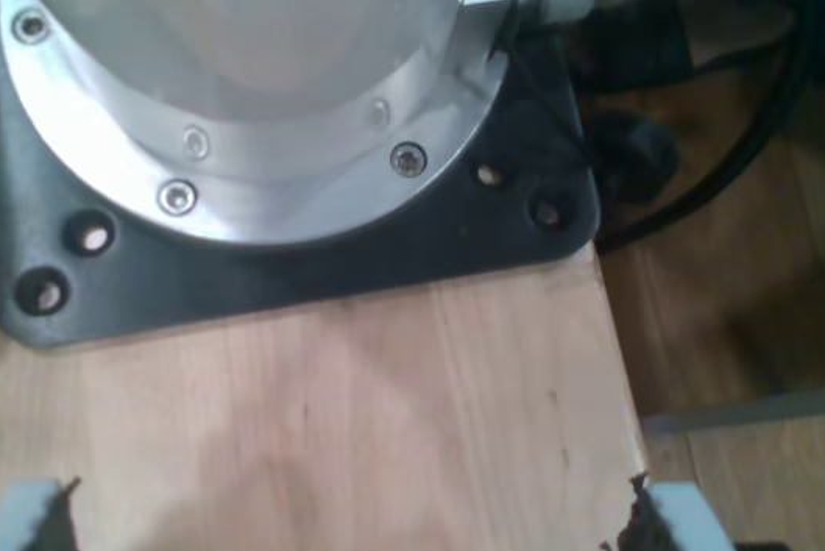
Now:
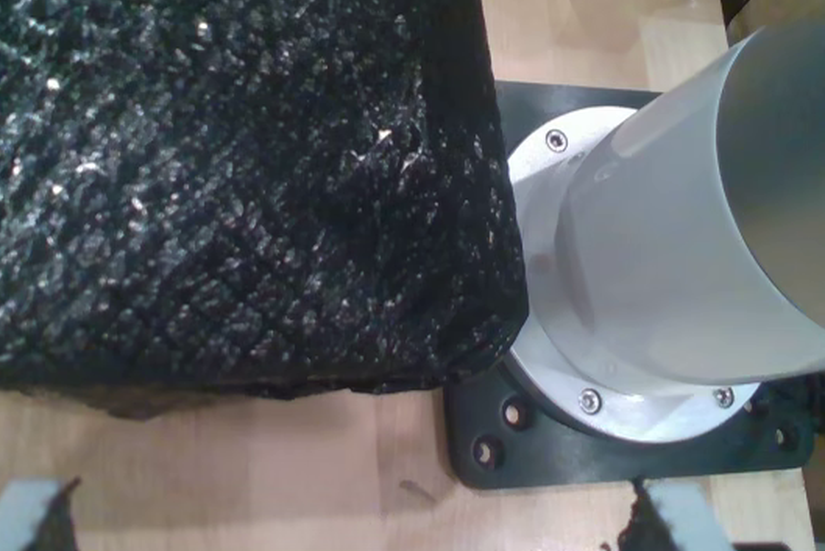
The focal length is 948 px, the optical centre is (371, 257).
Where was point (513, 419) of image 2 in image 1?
[98, 243]
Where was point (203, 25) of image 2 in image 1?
out of view
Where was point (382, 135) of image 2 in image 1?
out of view
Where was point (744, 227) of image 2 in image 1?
out of view
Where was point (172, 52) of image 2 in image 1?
out of view
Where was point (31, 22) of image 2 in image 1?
out of view
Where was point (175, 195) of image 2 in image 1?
out of view
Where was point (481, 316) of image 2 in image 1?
out of view
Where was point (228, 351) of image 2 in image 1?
out of view
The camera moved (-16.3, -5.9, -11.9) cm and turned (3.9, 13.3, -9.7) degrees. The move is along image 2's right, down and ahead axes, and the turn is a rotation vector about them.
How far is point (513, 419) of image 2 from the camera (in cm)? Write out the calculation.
In image 1: (98, 243)
Lens distortion: small
With the camera's turn undone = (98, 243) rotated by (-3.9, -13.3, 9.7) degrees = (-160, 239)
Disparity in x = -160 - 513 = -673 px
Pixels from centre = -160 - 371 = -531 px
Depth = (focal length · move right - pixels from centre · move ahead) / disparity = (948 · (-16.3) - (-531) · (-11.9)) / (-673) = (-15452.4 - 6318.9) / (-673) = -21771.3 / (-673) = 32.3 cm
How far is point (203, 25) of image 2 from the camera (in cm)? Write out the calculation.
In image 1: out of view, so can't triangulate
Estimated depth ≈ 22.3 cm
